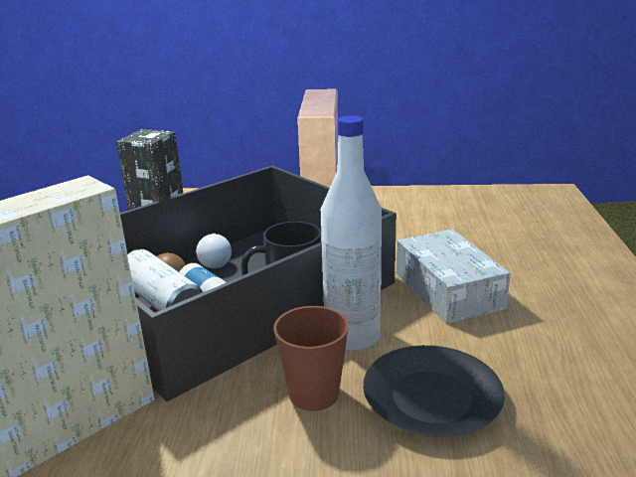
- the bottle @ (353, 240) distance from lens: 771 millimeters
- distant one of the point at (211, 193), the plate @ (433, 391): the point at (211, 193)
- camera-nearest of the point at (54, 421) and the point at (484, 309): the point at (54, 421)
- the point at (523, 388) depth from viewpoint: 763 millimeters
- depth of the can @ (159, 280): 786 millimeters
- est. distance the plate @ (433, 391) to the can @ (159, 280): 358 millimeters
